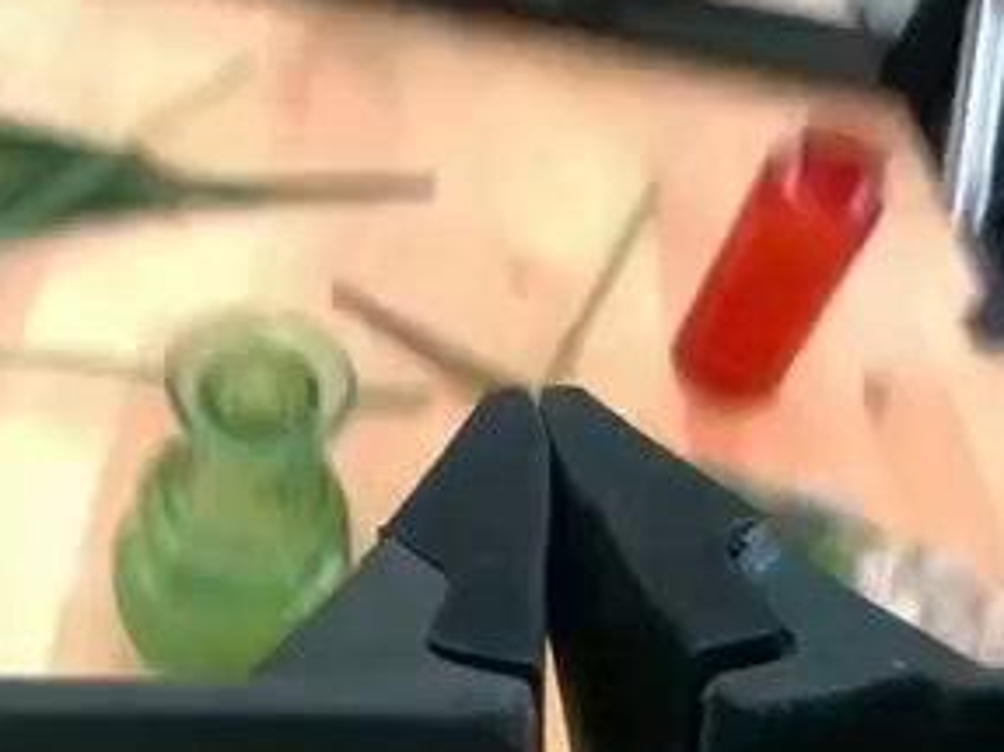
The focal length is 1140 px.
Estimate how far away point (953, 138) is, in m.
0.68
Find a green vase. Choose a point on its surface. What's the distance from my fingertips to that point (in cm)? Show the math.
Where the fingertips would meet: at (530, 460), depth ≈ 11.0 cm
Green vase: at (229, 494), depth ≈ 31.4 cm
Ahead = object depth − fingertip depth = 31.4 − 11.0 = 20.4 cm
Right of the fingertips ≈ -6.4 cm
Down from the fingertips ≈ 4.5 cm
Straight-line distance = √(ahead² + right² + down²) = √(20.4² + (-6.4)² + 4.5²) = 21.8 cm
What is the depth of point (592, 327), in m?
0.54
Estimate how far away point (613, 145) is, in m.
0.64
